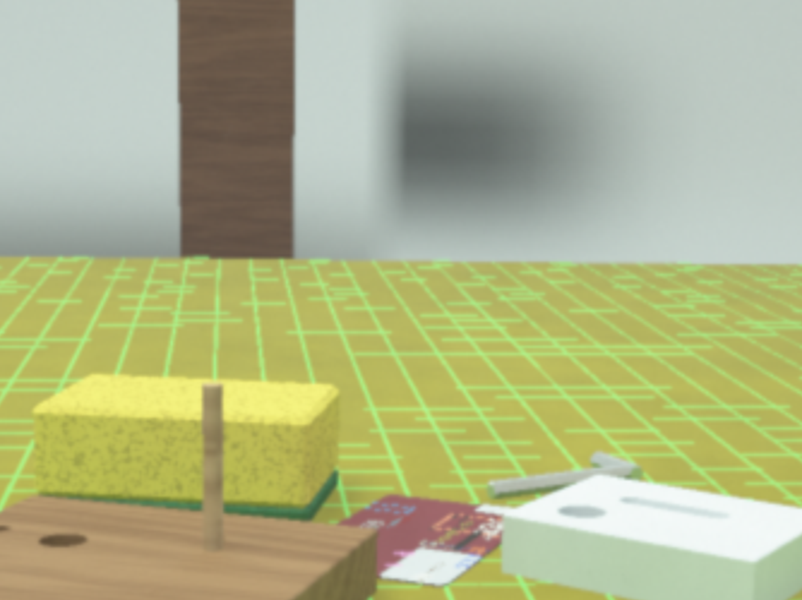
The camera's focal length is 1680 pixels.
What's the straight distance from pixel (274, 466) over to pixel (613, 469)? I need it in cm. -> 13.0
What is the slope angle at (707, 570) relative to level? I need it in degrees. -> 90
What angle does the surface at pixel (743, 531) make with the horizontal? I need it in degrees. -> 0
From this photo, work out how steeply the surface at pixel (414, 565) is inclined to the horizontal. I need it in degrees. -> 0
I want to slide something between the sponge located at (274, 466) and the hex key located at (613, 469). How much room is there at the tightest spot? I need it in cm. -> 5.1
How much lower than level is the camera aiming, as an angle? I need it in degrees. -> 8
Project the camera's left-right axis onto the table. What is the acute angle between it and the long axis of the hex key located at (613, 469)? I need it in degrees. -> 29
